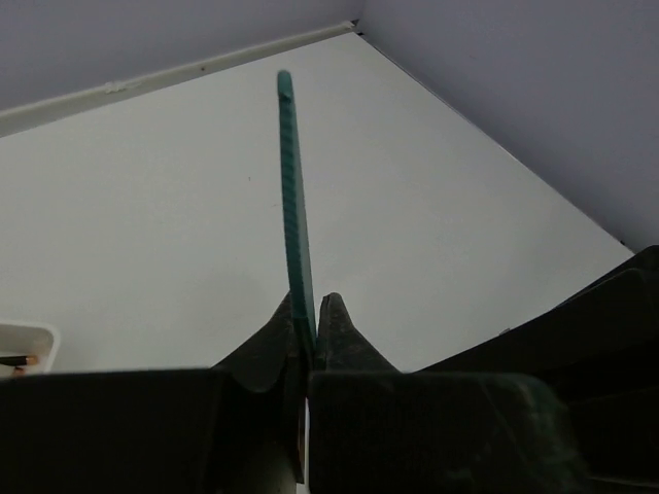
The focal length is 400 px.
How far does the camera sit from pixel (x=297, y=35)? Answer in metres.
Approx. 0.752 metres
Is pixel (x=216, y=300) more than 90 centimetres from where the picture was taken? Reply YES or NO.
NO
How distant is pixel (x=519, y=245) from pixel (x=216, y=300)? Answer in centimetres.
Approx. 45.3 centimetres
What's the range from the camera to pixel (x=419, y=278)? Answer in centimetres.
Approx. 51.3 centimetres
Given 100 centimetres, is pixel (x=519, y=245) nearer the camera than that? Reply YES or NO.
YES
